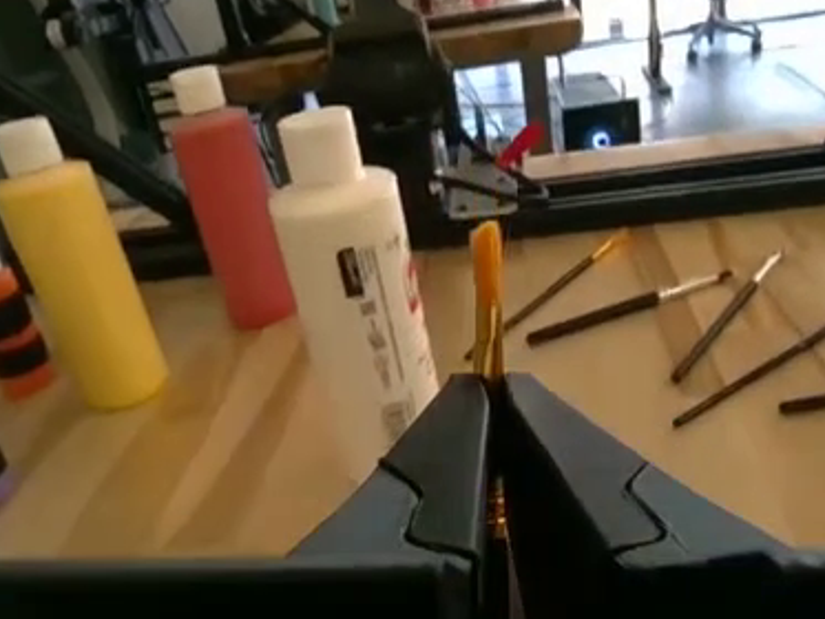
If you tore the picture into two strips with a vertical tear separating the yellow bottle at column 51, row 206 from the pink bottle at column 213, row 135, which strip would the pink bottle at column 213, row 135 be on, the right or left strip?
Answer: right
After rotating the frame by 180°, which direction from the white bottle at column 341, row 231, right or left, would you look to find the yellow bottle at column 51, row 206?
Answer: right
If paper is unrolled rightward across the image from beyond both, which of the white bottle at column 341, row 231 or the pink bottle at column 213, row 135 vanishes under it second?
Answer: the white bottle
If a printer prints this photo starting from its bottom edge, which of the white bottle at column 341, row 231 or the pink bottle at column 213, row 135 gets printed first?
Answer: the white bottle
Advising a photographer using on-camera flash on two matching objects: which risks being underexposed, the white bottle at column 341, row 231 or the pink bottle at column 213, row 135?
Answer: the pink bottle
